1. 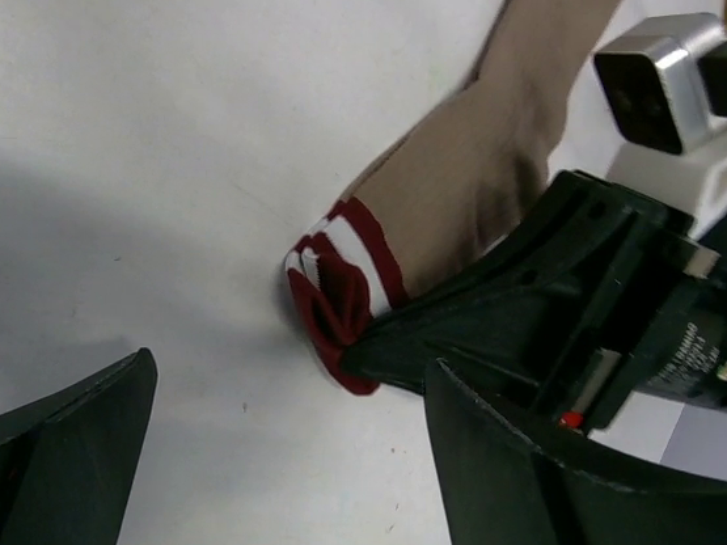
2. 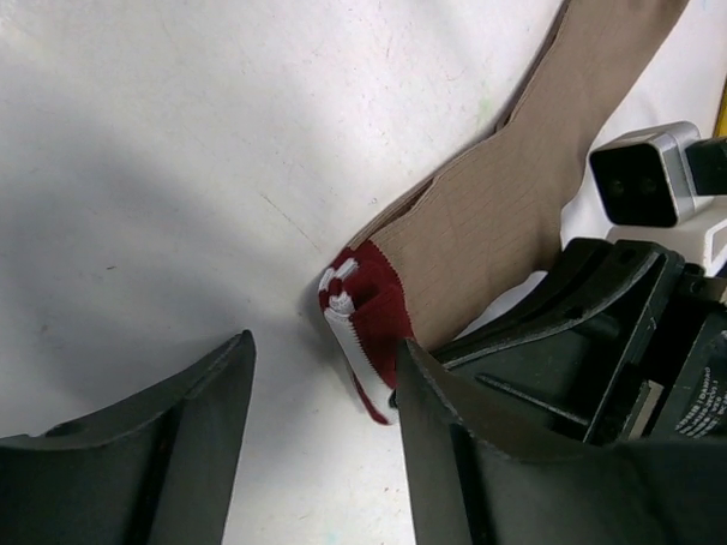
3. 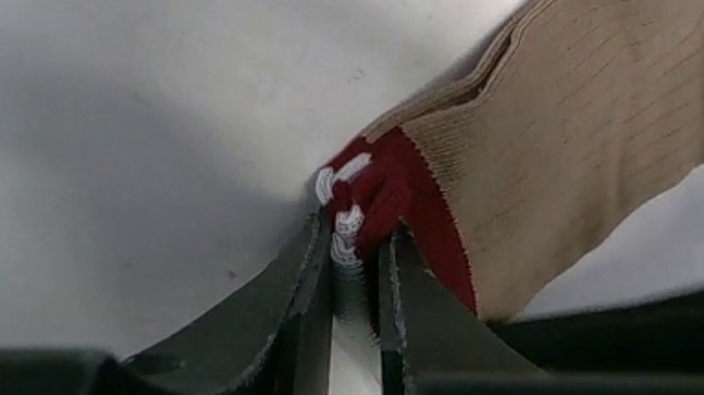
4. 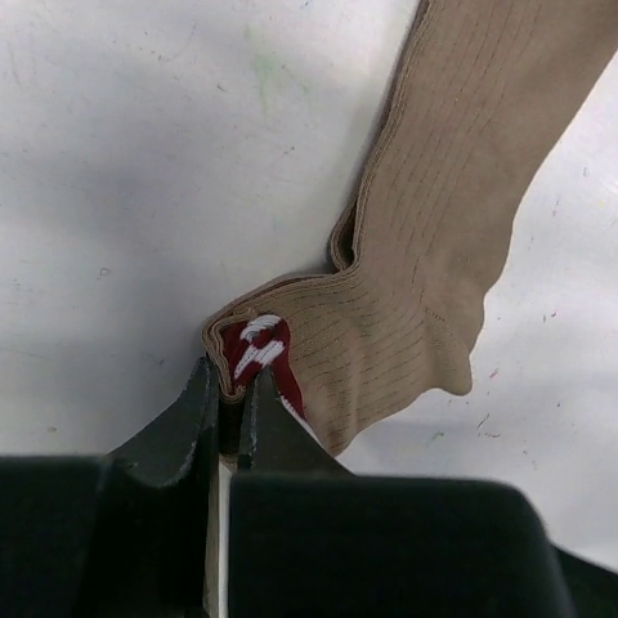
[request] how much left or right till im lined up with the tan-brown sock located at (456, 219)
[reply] 75 mm to the right.
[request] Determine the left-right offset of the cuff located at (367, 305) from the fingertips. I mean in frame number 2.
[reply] 14 mm to the right.
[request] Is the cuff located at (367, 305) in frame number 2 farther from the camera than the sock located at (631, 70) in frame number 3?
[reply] No.
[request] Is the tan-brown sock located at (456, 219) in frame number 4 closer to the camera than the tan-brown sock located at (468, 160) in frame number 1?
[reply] Yes.
